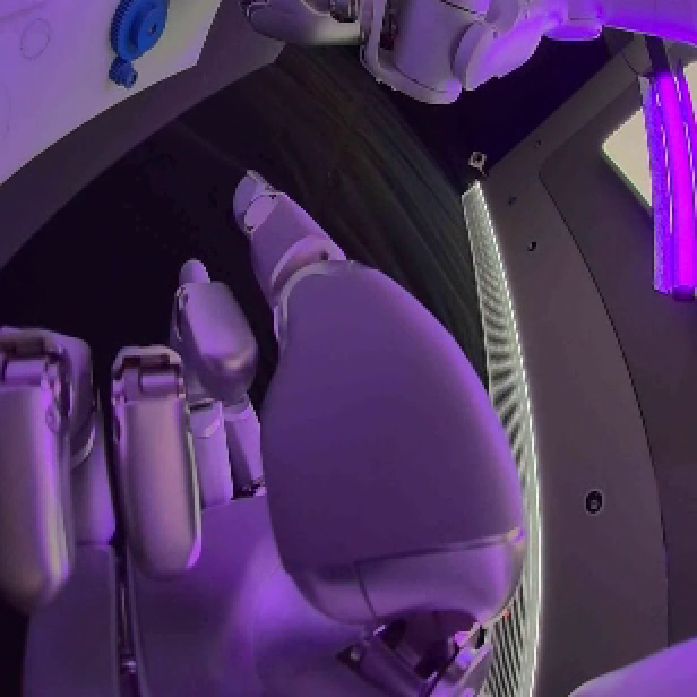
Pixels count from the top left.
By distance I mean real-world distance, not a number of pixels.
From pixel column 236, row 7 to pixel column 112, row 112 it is 0.213 meters.
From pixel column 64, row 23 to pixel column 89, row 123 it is 0.118 meters.
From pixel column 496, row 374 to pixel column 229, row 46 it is 1.725 meters.
